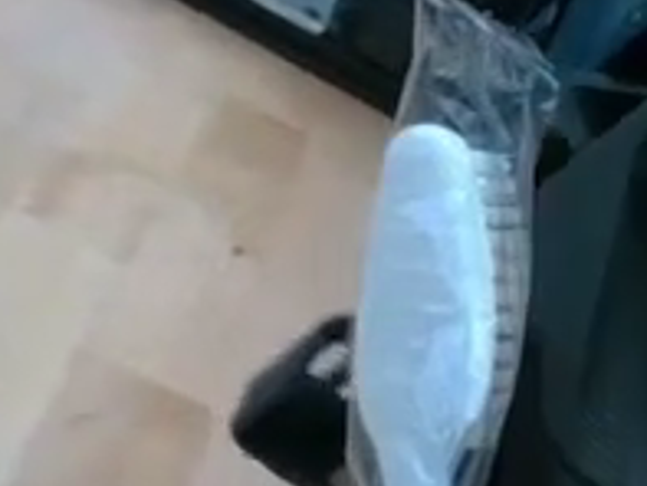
For this photo, is the point at x=44, y=382 or the point at x=477, y=126 closer to the camera?

The point at x=477, y=126.

Work out how far the point at x=123, y=333 is from the point at x=44, y=382. Roughly is fine.

~41 mm.

Let me know the depth of the point at x=27, y=389. Roughly is fine.

~319 mm.

What is the depth value of the point at x=504, y=379? Roughly is fine.

~107 mm.

So how far is the point at x=477, y=126 from the point at x=274, y=87? Roughly is fine.

~445 mm.

Can you tell how far the point at x=123, y=333 is from the camera? Roughly is fine.

~359 mm.

